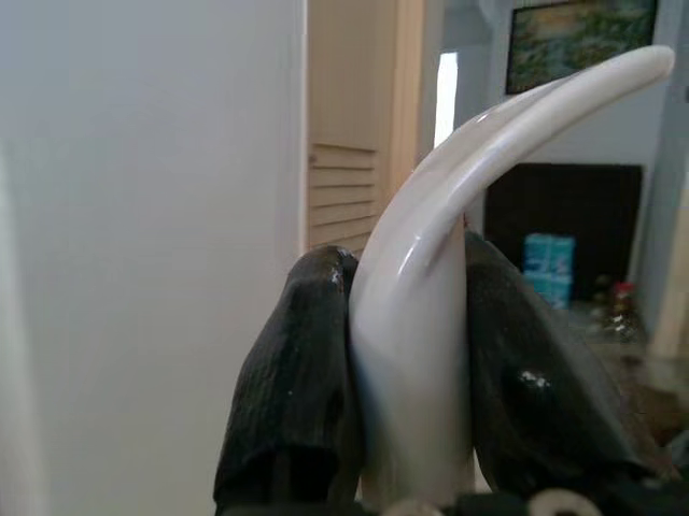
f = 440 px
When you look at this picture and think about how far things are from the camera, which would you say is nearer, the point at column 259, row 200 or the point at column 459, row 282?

The point at column 459, row 282.

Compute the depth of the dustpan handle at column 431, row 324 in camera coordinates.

~63 mm.

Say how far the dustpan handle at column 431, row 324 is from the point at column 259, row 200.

~797 mm.

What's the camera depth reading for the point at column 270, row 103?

~856 mm.

